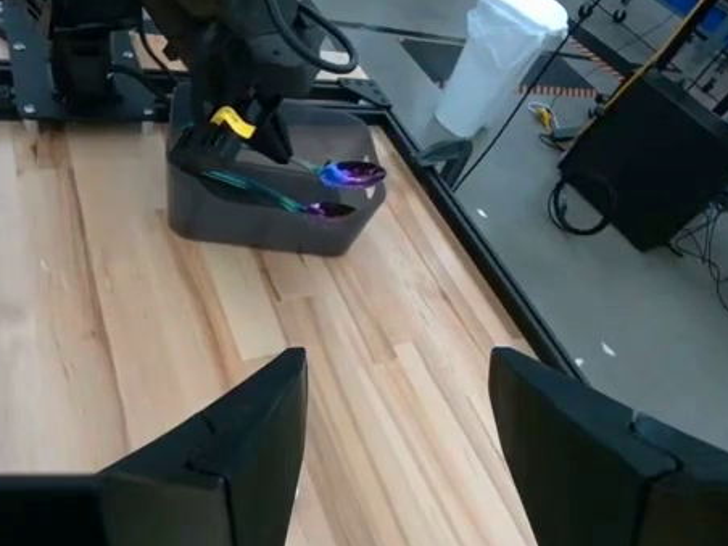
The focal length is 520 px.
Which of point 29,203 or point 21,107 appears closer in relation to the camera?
point 29,203

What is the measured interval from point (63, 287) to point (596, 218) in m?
2.422

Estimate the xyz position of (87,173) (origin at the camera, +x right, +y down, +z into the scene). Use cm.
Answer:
(-26.0, -9.4, 48.7)

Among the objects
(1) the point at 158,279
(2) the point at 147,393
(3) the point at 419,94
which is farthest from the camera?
(3) the point at 419,94

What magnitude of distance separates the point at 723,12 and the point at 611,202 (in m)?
1.458

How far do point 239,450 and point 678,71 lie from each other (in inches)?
131.89

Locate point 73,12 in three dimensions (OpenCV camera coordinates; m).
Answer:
(-0.246, -0.221, 0.438)

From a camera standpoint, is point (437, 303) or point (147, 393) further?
point (437, 303)

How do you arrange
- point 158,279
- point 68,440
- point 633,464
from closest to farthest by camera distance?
point 633,464, point 68,440, point 158,279

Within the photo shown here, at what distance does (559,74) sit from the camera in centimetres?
343.1

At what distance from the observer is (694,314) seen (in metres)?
2.255

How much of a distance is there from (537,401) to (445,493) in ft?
1.174

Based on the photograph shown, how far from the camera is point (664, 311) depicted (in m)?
2.192

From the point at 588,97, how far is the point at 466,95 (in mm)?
1377

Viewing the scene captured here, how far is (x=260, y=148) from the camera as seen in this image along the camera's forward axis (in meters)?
0.473

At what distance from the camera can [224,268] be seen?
473 mm

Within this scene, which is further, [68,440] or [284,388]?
[68,440]

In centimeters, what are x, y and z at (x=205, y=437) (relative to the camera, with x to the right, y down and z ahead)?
(-2.0, 2.1, 6.6)

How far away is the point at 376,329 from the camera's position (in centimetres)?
48.9

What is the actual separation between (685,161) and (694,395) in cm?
95.4

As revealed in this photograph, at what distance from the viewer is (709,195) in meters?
2.173

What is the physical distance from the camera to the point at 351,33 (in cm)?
287.9

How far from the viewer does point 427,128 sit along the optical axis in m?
2.479
